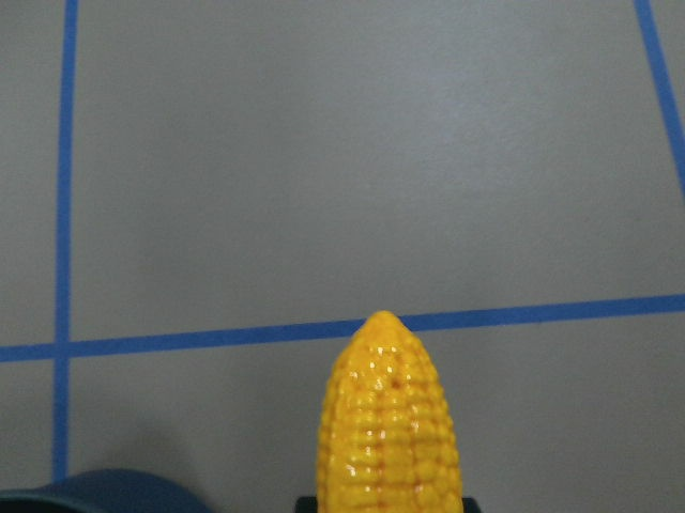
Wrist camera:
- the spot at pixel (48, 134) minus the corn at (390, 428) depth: 0.207 m
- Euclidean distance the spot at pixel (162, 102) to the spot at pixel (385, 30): 0.159 m
